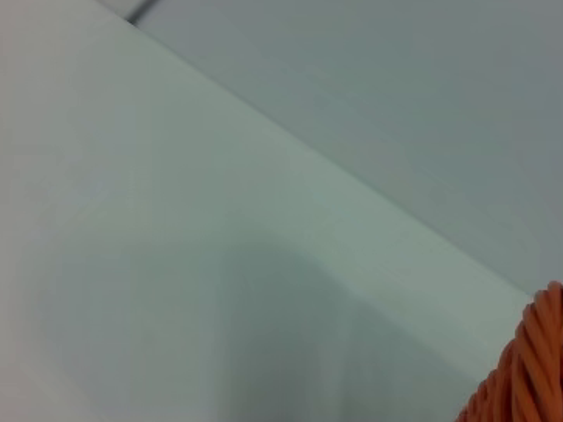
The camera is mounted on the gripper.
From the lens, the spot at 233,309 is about 14.0 inches away.
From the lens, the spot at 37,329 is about 11.7 inches away.
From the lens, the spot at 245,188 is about 15.8 inches away.
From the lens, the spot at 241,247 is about 14.9 inches away.
